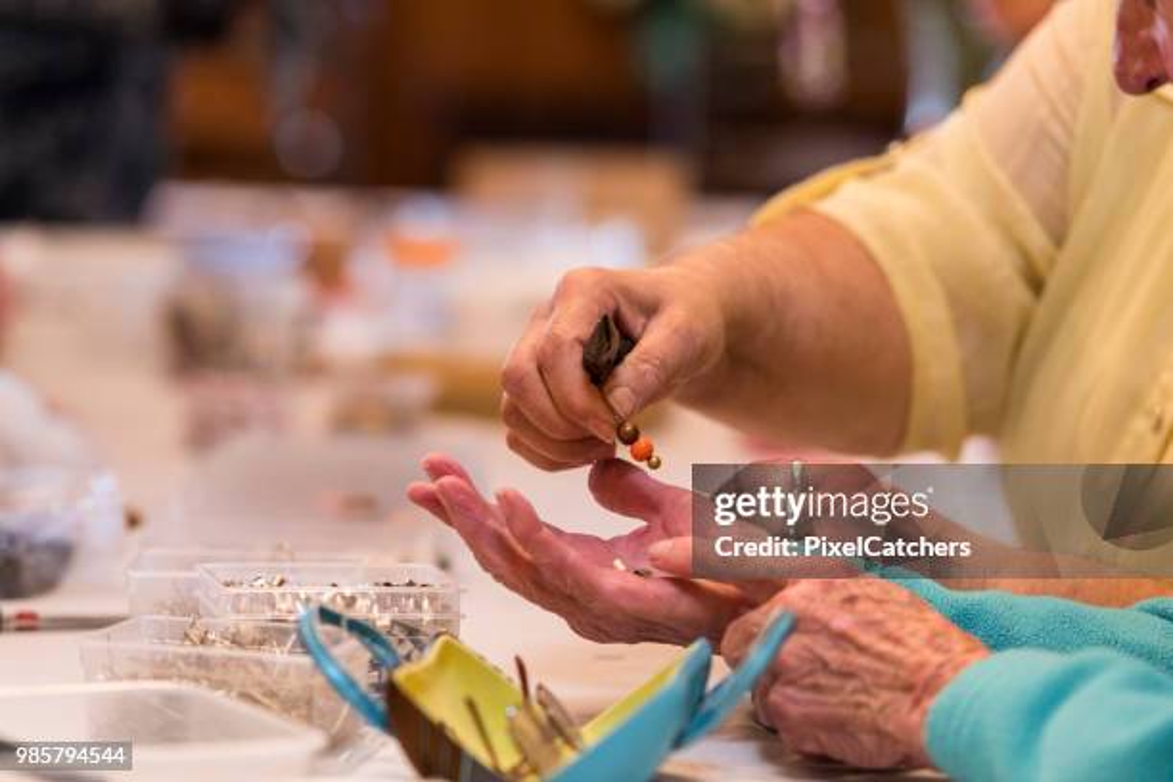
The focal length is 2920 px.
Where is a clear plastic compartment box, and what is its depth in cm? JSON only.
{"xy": [229, 664], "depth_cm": 143.6}
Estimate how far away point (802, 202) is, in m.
1.964
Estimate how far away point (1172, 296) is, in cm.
169.0
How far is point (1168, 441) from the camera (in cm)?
164.8
